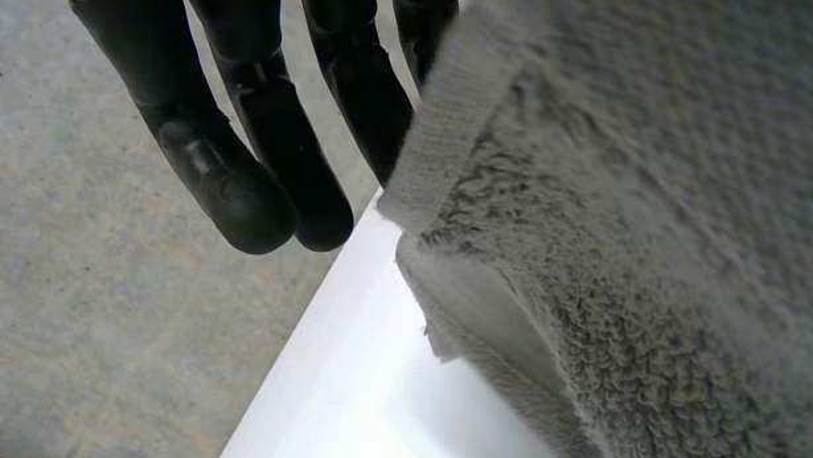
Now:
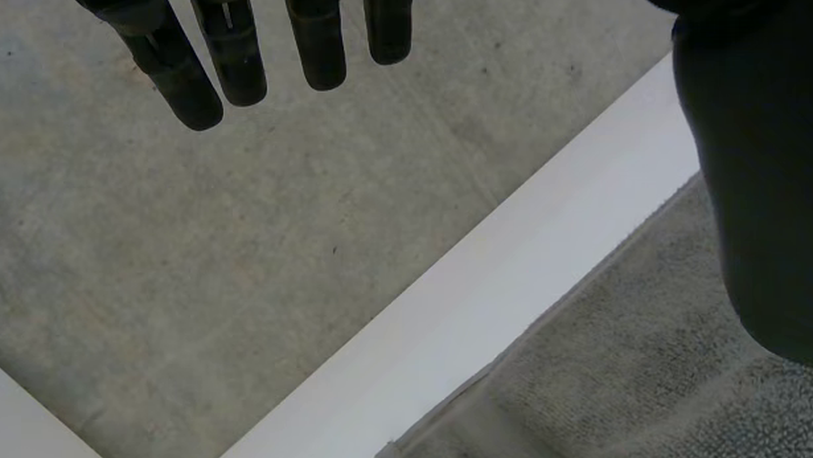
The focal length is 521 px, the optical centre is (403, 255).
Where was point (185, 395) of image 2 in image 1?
[163, 400]
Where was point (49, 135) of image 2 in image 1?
out of view
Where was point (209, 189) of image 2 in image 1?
[108, 173]
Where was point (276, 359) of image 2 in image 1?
[248, 332]
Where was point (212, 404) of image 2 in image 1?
[195, 400]
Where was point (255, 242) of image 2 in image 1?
[182, 216]
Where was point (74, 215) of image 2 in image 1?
out of view
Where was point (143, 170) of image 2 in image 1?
[22, 172]
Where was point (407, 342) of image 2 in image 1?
[378, 265]
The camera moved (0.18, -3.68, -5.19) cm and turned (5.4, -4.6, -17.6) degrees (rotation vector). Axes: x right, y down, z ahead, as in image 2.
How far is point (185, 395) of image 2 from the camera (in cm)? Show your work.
Match in image 1: (163, 400)
Lens distortion: small
Corrected for the turn = (163, 400) rotated by (-5.4, 4.6, 17.6) degrees = (167, 374)
Shift in y = 374 - 395 = -21 px
Pixels from centre = 374 - 255 = 119 px
Depth = (focal length * move down - pixels from centre * move ahead) / shift = (521 * (-3.68) - 119 * (-5.19)) / (-21) = (-1917.28 - (-617.61)) / (-21) = -1299.67 / (-21) = 61.9 cm
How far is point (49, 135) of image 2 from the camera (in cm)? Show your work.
Match in image 1: out of view, so can't triangulate
Depth ~ 55.6 cm
